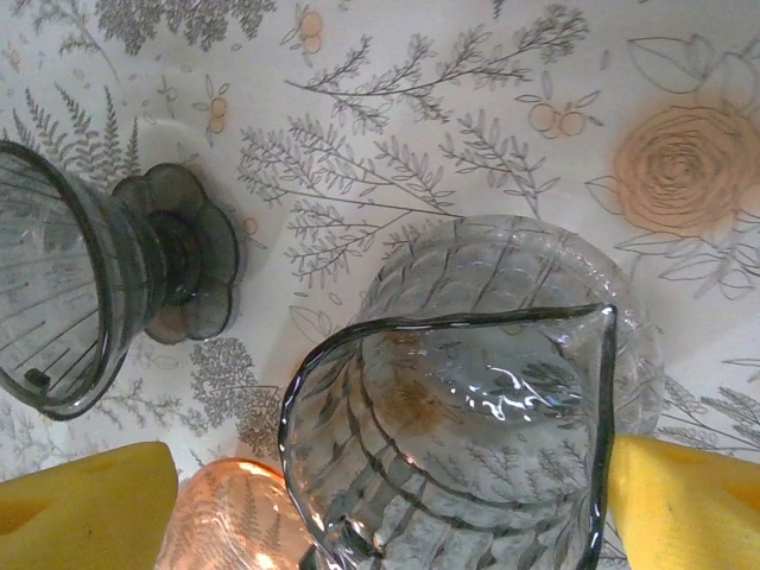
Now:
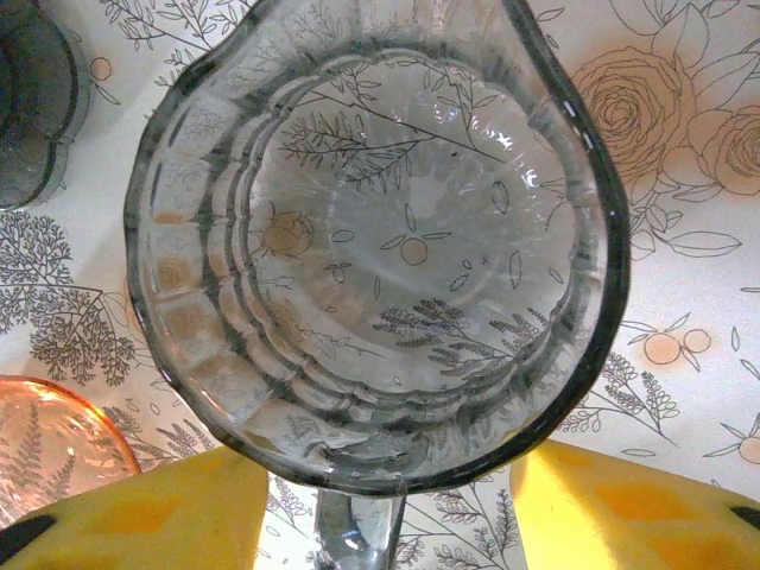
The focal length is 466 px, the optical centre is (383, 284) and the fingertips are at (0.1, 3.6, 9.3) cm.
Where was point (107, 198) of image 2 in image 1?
[270, 318]
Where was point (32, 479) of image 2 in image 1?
[254, 533]
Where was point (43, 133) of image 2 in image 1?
[222, 282]
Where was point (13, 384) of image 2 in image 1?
[232, 464]
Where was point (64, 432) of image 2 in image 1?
[270, 497]
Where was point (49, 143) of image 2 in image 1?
[227, 288]
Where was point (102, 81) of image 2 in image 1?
[252, 234]
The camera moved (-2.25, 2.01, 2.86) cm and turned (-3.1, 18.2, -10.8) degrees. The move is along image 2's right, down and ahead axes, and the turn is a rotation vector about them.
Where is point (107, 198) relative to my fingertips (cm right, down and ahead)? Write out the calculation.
In image 1: (270, 318)
Lens distortion: small
With the camera's turn undone = (270, 318) rotated by (3.1, -18.2, 10.8) degrees = (92, 255)
Disparity in y = 255 - 198 = 57 px
Pixels from centre = 255 - 284 = -29 px
Depth = (focal length * move down - pixels from centre * move ahead) / disparity = (466 * 2.01 - (-29) * 2.86) / 57 = (936.66 - (-82.94)) / 57 = 1019.6 / 57 = 17.9 cm
Right of the camera: about -10.8 cm
Down from the camera: about -3.3 cm
Offset = (right, down, depth) - fingertips = (-10.8, -3.3, 17.9) - (0.1, 3.6, 9.3) = (-10.9, -6.9, 8.6) cm
If I closed now, would that point be between the fingertips? no
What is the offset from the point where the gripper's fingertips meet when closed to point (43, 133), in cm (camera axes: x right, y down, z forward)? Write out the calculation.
In image 1: (222, 282)
Lens distortion: small
With the camera's turn undone = (222, 282) rotated by (3.1, -18.2, 10.8) degrees = (35, 202)
Disparity in y = 202 - 133 = 69 px
Pixels from centre = 202 - 284 = -82 px
Depth = (focal length * move down - pixels from centre * move ahead) / disparity = (466 * 2.01 - (-82) * 2.86) / 69 = (936.66 - (-234.52)) / 69 = 1171.18 / 69 = 17.0 cm
Right of the camera: about -12.6 cm
Down from the camera: about -5.6 cm
Offset = (right, down, depth) - fingertips = (-12.6, -5.6, 17.0) - (0.1, 3.6, 9.3) = (-12.7, -9.2, 7.7) cm
If I closed now, would that point be between the fingertips? no
